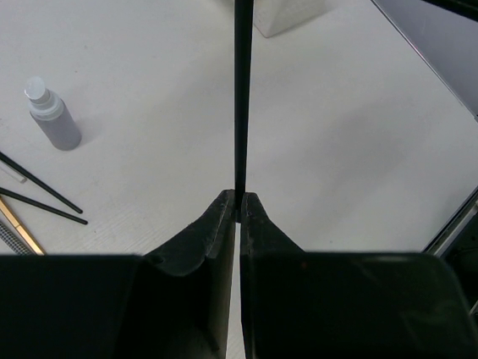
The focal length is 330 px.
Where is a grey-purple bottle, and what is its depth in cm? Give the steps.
Pixel: (49, 113)
Edges: (37, 124), (64, 104)
Apparent span = sqrt((64 - 37)^2 + (124 - 104)^2) = 34 px
True span ≈ 3.1 cm
Depth = focal length * true span / apparent span = 330 * 3.1 / 34 = 30.1 cm
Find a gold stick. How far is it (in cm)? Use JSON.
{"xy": [24, 234], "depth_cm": 32.5}
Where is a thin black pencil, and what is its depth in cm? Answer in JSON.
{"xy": [44, 185], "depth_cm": 34.8}
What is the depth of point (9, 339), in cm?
2.9
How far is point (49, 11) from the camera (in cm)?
42.1
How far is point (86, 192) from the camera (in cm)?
36.0
